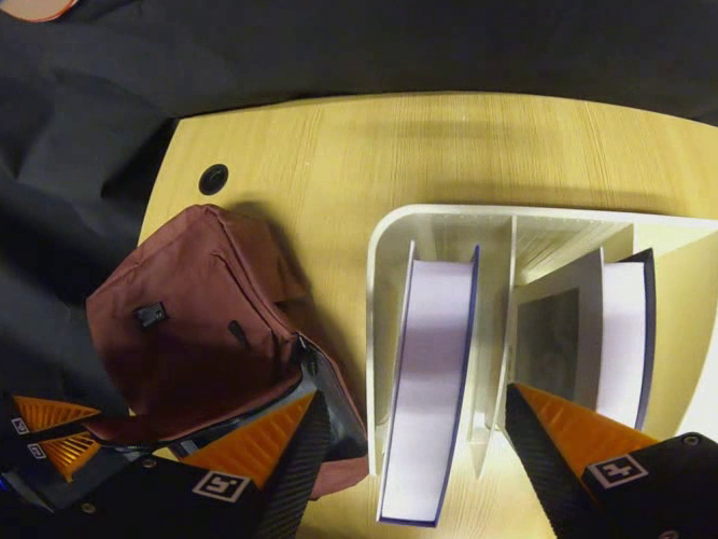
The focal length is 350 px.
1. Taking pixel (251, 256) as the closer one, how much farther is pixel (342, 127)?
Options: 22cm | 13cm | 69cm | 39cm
13cm
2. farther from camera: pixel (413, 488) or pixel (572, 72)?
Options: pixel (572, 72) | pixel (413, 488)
pixel (572, 72)
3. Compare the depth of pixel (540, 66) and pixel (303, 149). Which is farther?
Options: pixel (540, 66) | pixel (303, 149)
pixel (303, 149)
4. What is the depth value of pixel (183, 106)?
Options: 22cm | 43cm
43cm
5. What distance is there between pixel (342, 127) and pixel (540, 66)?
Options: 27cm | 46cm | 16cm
27cm
